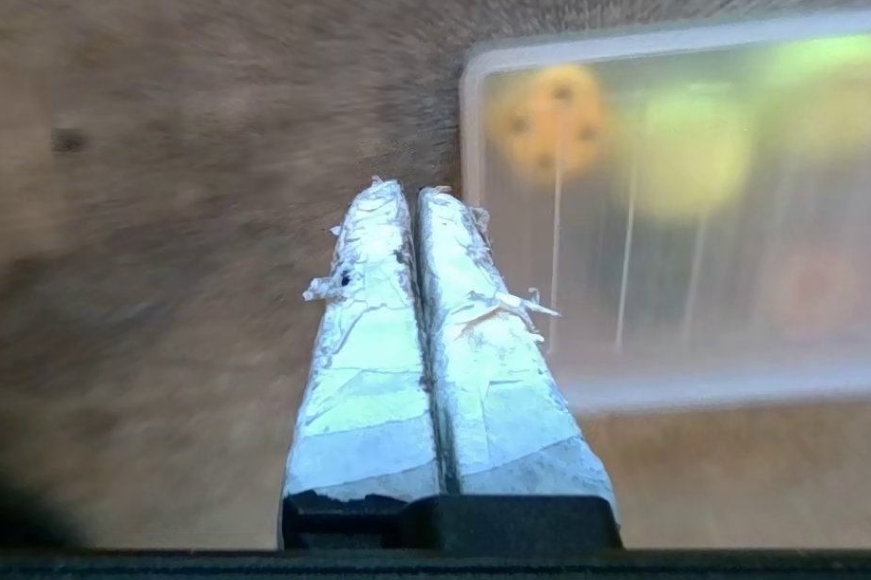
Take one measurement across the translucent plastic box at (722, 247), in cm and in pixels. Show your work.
Physical span ≈ 18.4 cm
Endpoints: (709, 25), (732, 401)
Span in the image = √((732 - 709)² + (401 - 25)²) = 377 px
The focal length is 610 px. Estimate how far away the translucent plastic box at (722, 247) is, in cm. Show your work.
Distance from the camera = focal length · physical span / span in the image = 610 · 18.4 / 377 = 29.8 cm
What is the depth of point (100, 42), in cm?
31.2
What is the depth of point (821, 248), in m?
0.298
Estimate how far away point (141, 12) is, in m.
0.305
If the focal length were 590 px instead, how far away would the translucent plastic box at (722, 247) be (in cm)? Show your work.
Distance from the camera = focal length · physical span / span in the image = 590 · 18.4 / 377 = 28.8 cm
